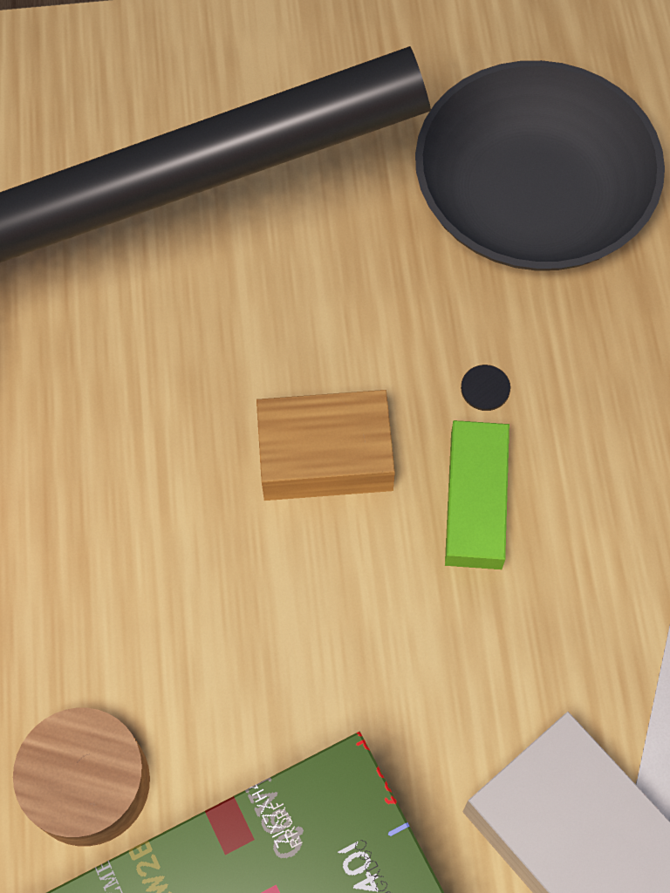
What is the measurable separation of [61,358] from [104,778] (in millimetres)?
169

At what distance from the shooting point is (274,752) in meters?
0.487

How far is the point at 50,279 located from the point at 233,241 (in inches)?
2.93

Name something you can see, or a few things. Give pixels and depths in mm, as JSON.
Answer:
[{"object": "block", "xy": [325, 445], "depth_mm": 511}]

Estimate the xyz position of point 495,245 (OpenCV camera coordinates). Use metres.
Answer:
(0.064, -0.080, 0.558)

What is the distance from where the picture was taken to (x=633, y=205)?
0.557 m

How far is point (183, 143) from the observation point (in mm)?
454

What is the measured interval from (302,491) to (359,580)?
0.039 metres

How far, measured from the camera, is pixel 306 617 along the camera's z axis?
1.659 feet

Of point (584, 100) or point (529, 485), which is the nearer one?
point (529, 485)

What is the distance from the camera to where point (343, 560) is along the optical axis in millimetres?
514

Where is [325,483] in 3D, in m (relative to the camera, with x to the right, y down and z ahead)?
(-0.003, 0.013, 0.512)

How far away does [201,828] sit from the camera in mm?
418

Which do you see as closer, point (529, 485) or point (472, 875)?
point (472, 875)

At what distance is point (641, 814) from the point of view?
0.453 metres

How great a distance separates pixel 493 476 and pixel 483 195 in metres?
0.127

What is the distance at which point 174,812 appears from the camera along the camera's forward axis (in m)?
0.479

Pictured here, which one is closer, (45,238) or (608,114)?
(45,238)
